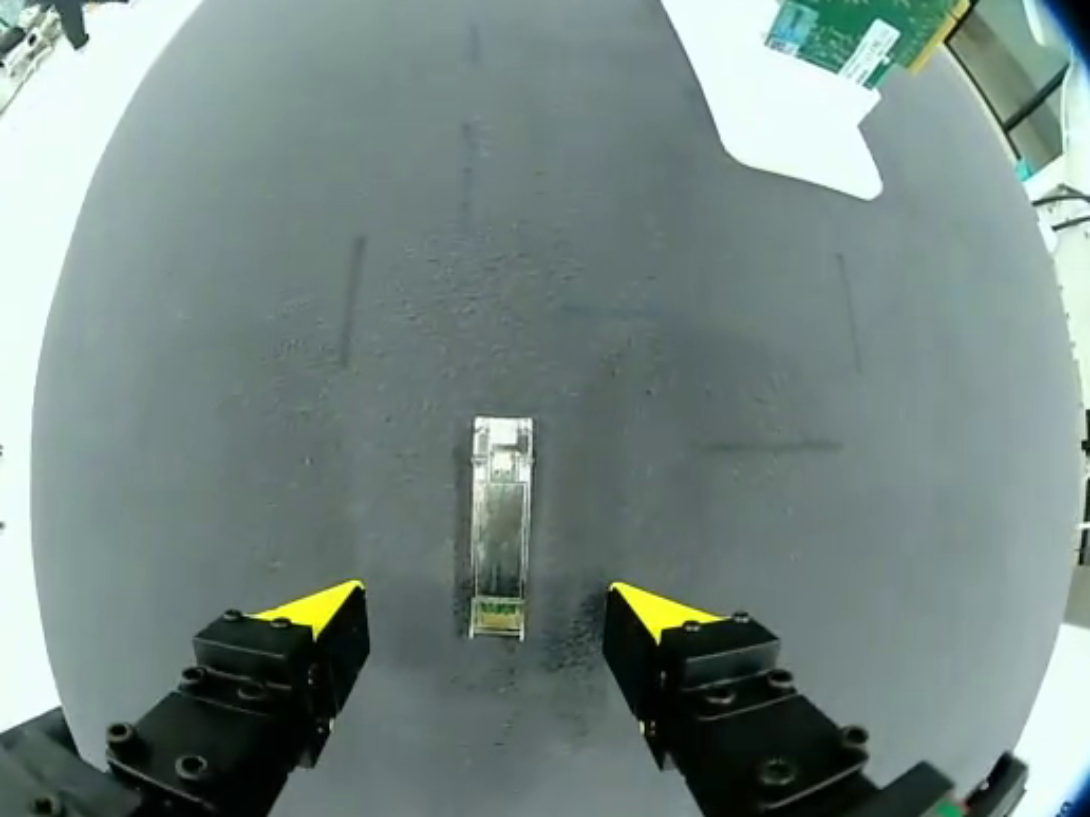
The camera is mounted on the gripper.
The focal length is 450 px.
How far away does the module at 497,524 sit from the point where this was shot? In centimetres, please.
About 11.0 cm from the camera.

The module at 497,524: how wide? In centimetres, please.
Maybe 1.6 cm.

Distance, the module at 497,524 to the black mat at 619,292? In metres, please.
Estimated: 0.072 m.

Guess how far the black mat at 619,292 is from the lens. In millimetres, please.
Estimated at 118 mm.

